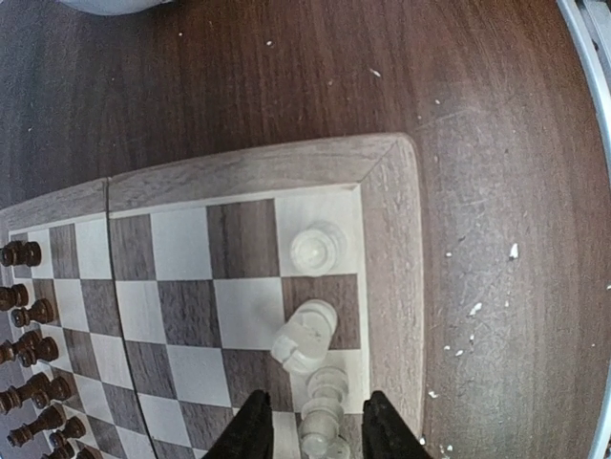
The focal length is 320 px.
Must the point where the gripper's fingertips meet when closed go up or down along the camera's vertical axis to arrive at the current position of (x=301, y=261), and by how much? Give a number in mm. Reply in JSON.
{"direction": "up", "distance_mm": 46}

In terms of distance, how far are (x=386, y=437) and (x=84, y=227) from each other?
16.7cm

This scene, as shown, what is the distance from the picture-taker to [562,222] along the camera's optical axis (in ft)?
0.41

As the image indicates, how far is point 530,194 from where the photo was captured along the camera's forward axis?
127 millimetres

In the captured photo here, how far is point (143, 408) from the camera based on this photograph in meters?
0.14

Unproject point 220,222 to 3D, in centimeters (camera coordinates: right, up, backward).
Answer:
(-3.8, 0.7, -12.7)

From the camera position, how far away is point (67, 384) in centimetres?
15.5

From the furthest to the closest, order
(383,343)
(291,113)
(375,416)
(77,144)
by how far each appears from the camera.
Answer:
(77,144) → (291,113) → (383,343) → (375,416)

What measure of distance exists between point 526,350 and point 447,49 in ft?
0.50

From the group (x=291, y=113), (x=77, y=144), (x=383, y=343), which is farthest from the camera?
(x=77, y=144)

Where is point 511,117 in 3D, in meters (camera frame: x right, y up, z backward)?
(0.094, 0.058, -0.126)

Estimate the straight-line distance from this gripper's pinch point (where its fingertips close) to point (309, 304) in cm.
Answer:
3.6

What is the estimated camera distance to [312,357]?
0.09 m

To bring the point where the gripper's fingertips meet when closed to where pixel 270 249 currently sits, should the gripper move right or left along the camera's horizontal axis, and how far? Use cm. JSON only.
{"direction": "left", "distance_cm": 1.8}

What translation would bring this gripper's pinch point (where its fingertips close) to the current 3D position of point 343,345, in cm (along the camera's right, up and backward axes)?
(1.0, 1.1, -2.8)

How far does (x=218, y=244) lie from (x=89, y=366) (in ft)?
0.40

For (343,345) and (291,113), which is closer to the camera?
(343,345)

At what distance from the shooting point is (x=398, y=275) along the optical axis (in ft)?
0.38

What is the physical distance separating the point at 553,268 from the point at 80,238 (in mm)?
243

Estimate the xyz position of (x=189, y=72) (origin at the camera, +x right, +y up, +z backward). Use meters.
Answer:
(-0.069, 0.092, -0.154)

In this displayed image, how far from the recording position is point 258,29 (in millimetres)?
146

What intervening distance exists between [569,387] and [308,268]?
0.16 m

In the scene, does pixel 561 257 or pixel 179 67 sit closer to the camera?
pixel 561 257

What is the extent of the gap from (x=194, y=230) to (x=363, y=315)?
0.08 meters

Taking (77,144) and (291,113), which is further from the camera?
(77,144)

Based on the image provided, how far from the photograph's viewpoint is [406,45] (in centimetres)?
13.3

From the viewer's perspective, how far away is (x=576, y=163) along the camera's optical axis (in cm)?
12.1
